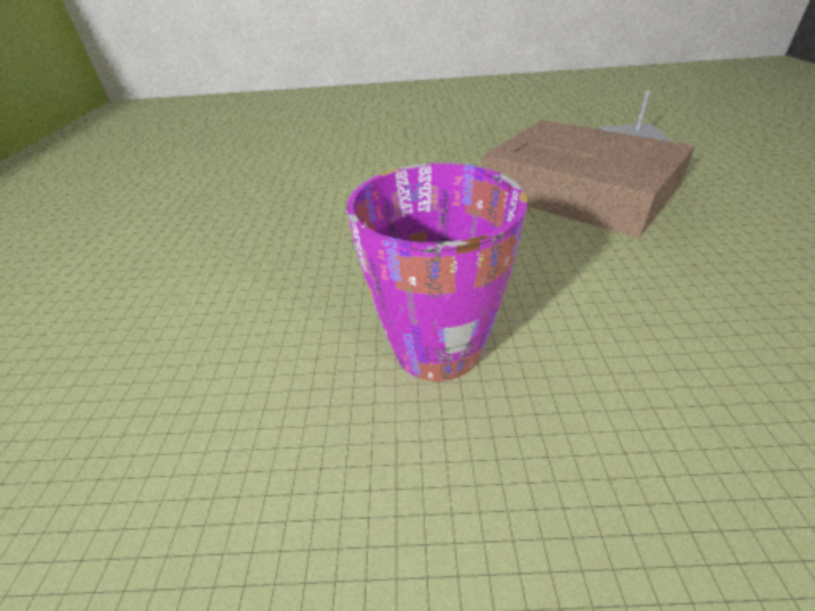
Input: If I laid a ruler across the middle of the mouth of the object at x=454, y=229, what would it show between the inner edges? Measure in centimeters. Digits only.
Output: 8.4
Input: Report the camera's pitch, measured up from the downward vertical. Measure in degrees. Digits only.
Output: 50
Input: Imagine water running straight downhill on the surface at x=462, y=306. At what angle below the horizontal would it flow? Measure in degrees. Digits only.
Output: 82
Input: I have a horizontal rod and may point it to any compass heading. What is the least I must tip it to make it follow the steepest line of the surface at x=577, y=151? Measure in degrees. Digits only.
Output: 6
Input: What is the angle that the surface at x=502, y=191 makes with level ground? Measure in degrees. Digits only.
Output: 86
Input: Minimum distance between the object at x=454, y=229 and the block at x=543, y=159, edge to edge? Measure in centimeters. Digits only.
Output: 17.3
